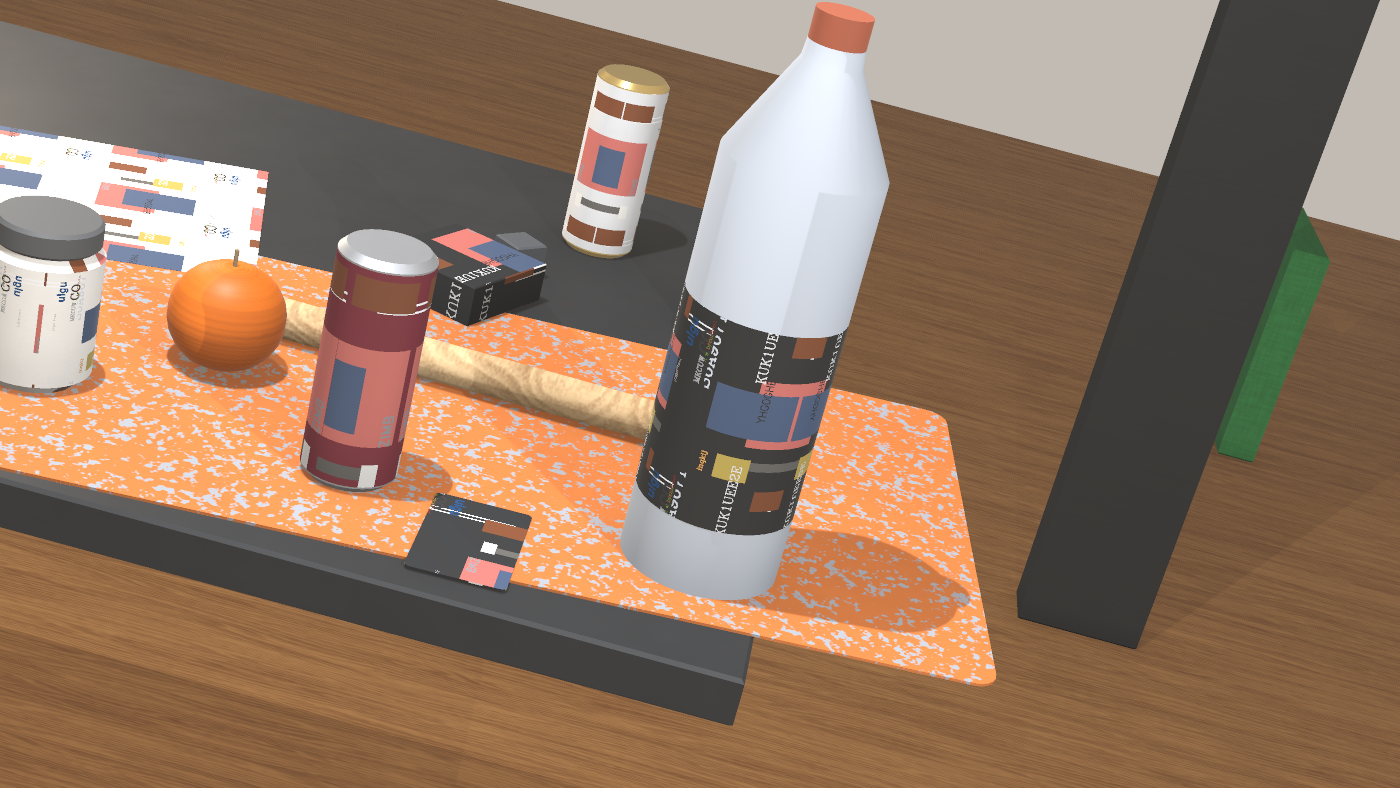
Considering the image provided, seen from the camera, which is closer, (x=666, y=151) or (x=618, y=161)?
(x=618, y=161)

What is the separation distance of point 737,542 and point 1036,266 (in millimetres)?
3708

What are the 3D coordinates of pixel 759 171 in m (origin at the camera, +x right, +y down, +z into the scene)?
(0.029, -0.108, 1.011)

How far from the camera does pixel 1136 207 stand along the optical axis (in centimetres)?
534.1

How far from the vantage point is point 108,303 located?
125.3 cm

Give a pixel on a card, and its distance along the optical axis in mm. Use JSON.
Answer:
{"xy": [469, 541], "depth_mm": 1093}

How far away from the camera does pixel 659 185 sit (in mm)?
4589

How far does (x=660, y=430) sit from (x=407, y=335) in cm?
14.1

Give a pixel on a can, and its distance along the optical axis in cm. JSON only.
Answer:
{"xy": [368, 359], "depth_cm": 107.7}

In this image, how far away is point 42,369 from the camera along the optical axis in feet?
3.669

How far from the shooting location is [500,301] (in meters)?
1.373

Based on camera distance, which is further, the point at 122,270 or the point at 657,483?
the point at 122,270

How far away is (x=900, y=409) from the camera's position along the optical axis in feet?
4.578

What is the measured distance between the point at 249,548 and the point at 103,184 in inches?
18.74

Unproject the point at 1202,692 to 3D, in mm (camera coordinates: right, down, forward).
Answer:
(740, 440, 3058)

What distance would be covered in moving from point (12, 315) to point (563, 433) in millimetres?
321

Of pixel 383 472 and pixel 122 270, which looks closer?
pixel 383 472

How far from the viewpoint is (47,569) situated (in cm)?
262.9

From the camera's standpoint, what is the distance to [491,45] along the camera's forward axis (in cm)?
528.6
